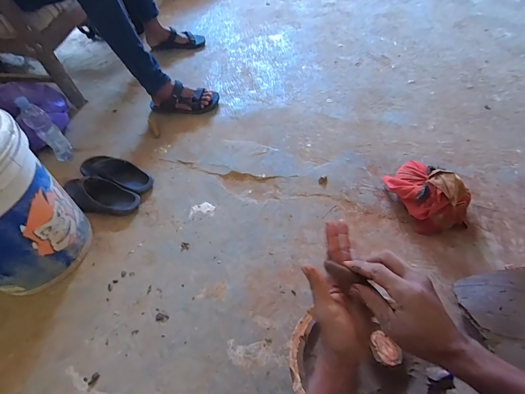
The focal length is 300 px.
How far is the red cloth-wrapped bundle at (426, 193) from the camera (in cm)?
80.1
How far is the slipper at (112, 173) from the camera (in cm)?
97.7
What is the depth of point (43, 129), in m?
0.958
